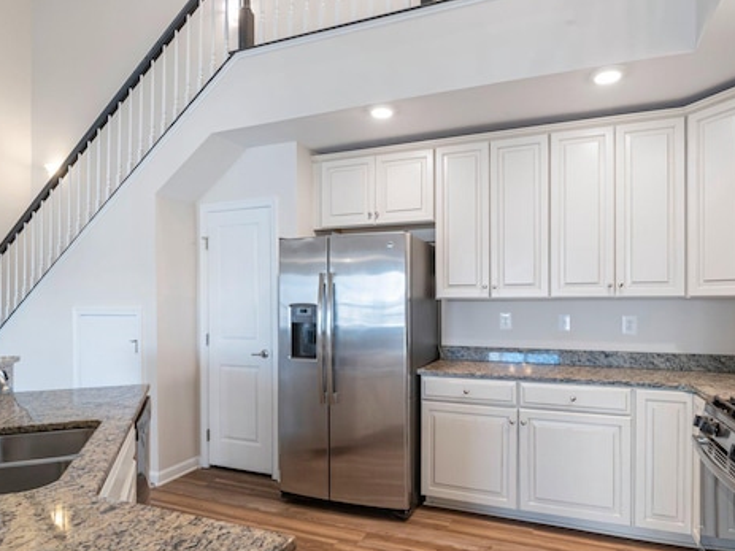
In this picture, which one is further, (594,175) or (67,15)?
(67,15)

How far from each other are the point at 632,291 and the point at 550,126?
3.80ft

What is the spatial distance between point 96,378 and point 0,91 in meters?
3.58

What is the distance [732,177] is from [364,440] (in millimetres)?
2612

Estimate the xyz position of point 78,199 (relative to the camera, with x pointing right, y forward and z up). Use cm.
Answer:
(-248, 421, 65)

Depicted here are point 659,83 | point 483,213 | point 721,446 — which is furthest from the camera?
point 483,213

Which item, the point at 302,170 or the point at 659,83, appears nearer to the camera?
the point at 659,83

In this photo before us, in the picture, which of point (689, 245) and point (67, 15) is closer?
point (689, 245)

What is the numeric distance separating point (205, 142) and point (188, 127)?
0.67 ft

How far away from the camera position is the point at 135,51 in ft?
16.9

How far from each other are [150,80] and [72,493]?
14.0 ft

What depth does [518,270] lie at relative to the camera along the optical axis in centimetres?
308

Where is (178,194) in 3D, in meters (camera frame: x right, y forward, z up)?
(-1.50, 3.88, 0.64)

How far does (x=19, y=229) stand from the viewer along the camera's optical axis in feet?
14.2

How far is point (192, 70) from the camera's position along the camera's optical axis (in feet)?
14.3

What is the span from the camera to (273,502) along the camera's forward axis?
3.23 m

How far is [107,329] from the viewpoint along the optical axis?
3.88 metres

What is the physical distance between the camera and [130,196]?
382cm

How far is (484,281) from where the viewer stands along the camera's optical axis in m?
3.17

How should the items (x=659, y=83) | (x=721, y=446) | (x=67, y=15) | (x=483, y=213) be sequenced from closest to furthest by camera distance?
(x=721, y=446) < (x=659, y=83) < (x=483, y=213) < (x=67, y=15)

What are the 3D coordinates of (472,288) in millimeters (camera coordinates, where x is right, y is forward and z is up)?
(723, 3205, -92)

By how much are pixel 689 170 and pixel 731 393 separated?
128cm

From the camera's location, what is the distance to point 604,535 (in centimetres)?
263
